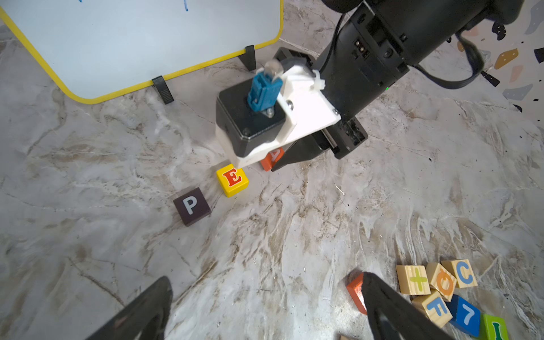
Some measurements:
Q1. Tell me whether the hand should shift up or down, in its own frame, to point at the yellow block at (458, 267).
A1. down

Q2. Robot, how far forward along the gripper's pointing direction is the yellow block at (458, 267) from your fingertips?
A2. 107 mm

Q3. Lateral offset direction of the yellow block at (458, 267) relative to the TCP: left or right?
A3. right

